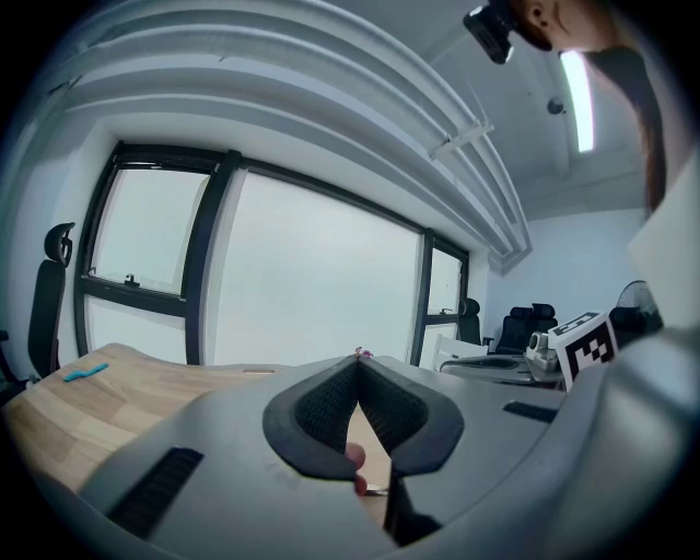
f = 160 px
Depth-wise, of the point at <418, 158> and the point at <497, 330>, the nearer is the point at <418, 158>.
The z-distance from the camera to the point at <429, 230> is 1.47 metres.
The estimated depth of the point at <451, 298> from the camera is 1.76 metres.
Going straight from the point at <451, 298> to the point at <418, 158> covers 1.52 metres.
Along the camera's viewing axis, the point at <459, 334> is 1.06 metres out.
